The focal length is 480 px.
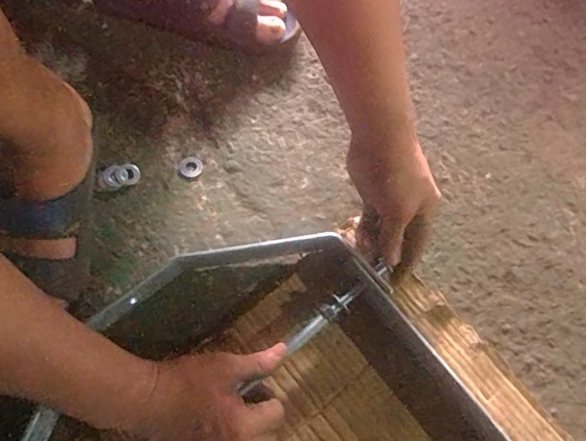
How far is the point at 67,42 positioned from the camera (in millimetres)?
587

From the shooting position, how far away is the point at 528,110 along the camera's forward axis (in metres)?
0.599

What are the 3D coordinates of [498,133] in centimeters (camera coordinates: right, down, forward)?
(24.9, -10.5, 58.6)

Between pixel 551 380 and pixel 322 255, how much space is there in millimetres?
269

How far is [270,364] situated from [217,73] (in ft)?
1.156

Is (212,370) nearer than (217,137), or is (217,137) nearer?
(212,370)

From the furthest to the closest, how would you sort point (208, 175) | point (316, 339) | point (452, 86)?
1. point (452, 86)
2. point (208, 175)
3. point (316, 339)

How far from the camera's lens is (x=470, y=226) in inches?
21.58

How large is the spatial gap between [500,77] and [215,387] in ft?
1.638

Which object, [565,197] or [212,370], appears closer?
[212,370]

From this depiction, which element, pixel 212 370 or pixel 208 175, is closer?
pixel 212 370

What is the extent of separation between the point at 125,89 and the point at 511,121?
0.468 m

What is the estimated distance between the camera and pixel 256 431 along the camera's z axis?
398 millimetres

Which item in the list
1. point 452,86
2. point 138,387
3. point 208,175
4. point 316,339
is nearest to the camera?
point 138,387

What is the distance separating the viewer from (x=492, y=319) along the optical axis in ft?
1.699

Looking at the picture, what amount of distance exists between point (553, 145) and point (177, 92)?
458 millimetres

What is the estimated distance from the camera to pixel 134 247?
51.4 centimetres

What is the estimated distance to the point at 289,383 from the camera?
472mm

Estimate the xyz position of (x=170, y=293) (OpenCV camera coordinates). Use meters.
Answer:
(-0.125, 0.074, 0.497)

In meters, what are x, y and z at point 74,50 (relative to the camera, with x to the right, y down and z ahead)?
(-0.265, -0.207, 0.588)

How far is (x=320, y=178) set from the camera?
554 millimetres

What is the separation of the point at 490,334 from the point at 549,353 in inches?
2.54

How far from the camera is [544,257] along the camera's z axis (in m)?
0.541
